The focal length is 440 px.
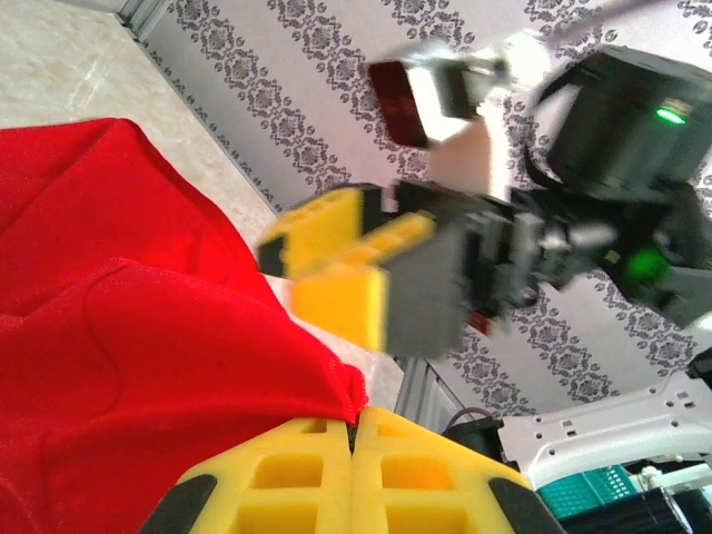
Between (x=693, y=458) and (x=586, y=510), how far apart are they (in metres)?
0.459

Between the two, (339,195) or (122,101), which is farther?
(122,101)

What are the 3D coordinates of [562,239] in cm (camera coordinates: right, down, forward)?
(11.1, -1.6, 22.5)

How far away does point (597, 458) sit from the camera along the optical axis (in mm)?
403

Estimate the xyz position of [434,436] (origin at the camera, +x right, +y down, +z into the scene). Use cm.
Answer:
(1.5, 2.9, 7.7)

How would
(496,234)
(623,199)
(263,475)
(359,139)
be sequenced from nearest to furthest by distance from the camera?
(263,475) < (496,234) < (623,199) < (359,139)

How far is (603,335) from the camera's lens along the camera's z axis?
0.692 m

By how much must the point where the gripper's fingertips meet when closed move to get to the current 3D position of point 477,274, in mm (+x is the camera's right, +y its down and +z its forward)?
(54, -33, 90)

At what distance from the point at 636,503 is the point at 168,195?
33.88 inches

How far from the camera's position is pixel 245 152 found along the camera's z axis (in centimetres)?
75.6

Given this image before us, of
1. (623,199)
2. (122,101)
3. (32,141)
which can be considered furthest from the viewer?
(122,101)

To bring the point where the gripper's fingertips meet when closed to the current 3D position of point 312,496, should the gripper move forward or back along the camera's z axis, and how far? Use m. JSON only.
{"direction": "back", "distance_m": 0.034}

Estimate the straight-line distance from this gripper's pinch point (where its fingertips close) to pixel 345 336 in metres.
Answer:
0.072

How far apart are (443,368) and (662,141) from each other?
63.8 cm

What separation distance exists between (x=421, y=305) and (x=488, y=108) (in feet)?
0.296

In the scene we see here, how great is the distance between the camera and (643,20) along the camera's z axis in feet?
1.800

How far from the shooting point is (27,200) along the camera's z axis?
0.346 meters

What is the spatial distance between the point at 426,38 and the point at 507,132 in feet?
0.586

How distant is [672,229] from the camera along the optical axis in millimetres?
225

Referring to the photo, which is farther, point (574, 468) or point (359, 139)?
point (359, 139)

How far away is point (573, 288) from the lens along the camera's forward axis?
2.234ft

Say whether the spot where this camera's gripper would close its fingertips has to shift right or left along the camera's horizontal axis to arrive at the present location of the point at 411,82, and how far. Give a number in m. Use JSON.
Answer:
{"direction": "right", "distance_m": 0.024}

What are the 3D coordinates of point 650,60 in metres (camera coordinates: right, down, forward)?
(0.143, -0.099, 0.204)

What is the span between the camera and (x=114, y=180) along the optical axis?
43.3 cm

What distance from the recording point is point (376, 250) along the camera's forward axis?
0.166 metres

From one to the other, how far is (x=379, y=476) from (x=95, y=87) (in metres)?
0.599

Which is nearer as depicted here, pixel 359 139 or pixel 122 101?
pixel 122 101
